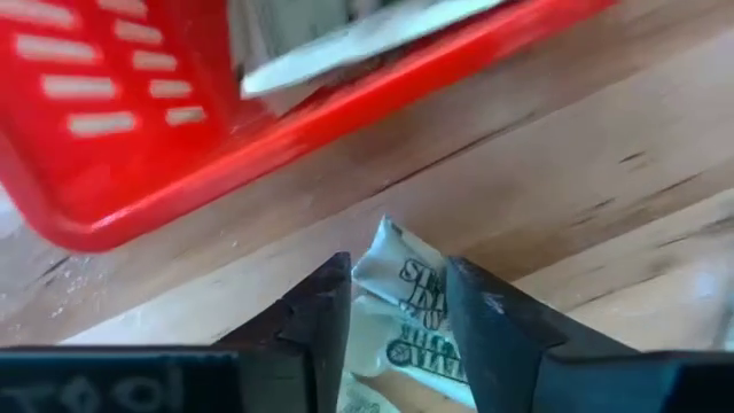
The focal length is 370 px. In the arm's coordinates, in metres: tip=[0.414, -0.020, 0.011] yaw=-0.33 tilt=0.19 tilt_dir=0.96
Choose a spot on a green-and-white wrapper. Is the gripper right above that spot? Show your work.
Green-and-white wrapper: at (404, 301)
Spot straight below the gripper: (404, 274)
Error right in the image ≈ -0.001 m
Error up in the image ≈ -0.008 m
Image right, in the arm's axes = (cos(yaw), sin(yaw)) = (cos(-0.33), sin(-0.33)) = (0.946, -0.324)
Image up, in the arm's axes = (-sin(yaw), cos(yaw)) = (0.324, 0.946)
Move = error right * image right + error up * image up = -0.001 * (0.946, -0.324) + (-0.008) * (0.324, 0.946) = (-0.004, -0.007) m
New position = tip + move = (0.414, -0.020) + (-0.004, -0.007) = (0.410, -0.027) m
Length of the move = sqrt((-0.004)^2 + (-0.007)^2) = 0.008 m
Lined up (within 0.02 m)? 0.008 < 0.02, so yes
